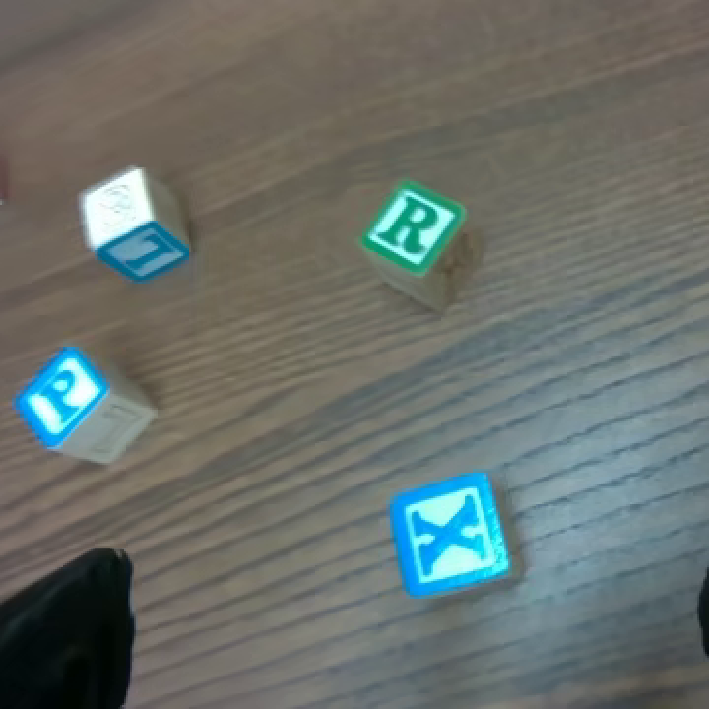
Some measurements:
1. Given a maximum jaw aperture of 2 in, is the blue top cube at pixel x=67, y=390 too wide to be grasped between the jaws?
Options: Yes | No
No
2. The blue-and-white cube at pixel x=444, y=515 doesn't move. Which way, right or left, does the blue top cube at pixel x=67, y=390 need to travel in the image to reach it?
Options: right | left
right
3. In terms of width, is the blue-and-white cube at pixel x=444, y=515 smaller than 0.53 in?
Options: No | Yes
No
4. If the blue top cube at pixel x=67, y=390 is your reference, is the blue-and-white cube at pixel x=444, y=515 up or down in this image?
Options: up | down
down
